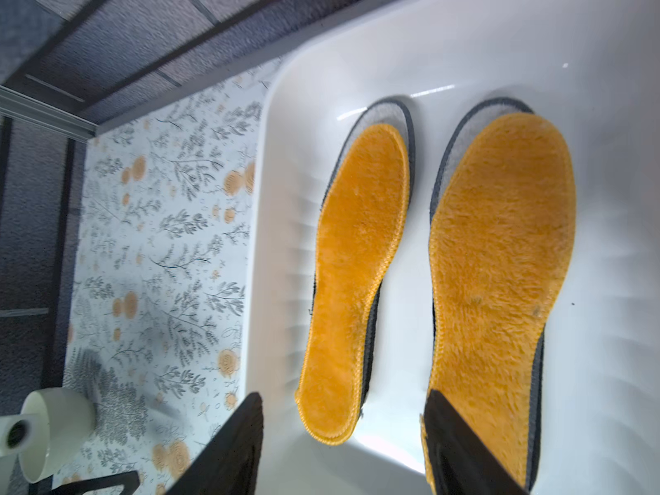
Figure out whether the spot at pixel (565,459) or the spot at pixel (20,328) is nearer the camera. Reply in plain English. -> The nearer one is the spot at pixel (565,459).
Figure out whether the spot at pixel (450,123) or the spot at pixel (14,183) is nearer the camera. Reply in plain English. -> The nearer one is the spot at pixel (450,123).
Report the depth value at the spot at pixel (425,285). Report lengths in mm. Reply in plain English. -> Depth: 211 mm.
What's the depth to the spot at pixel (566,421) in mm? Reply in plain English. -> 164 mm from the camera.
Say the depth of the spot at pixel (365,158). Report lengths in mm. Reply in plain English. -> 223 mm from the camera.
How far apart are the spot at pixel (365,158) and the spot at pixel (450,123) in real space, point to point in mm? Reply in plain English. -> ~68 mm
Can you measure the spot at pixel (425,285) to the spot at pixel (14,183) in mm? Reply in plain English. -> About 735 mm.
